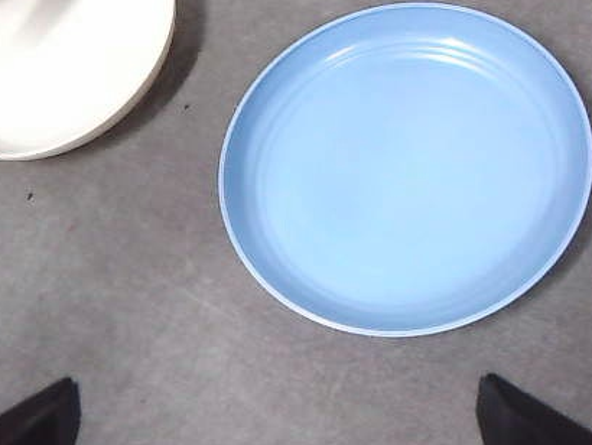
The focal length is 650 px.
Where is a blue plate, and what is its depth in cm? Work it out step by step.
Pixel: (406, 163)
Edges: (227, 229), (585, 110)
Apparent span = sqrt((585 - 227)^2 + (229 - 110)^2) = 377 px
True span ≈ 19.9 cm
Depth = focal length * true span / apparent span = 650 * 19.9 / 377 = 34.3 cm
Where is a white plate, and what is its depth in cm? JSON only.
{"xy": [31, 70], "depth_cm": 47.5}
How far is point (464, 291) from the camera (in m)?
0.338
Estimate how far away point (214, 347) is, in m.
0.369
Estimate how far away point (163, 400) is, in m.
0.365
